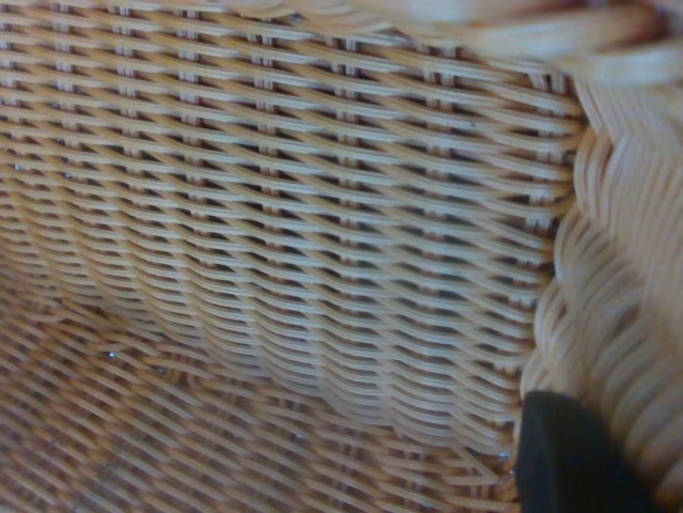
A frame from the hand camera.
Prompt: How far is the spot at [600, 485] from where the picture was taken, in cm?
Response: ~9.0 centimetres

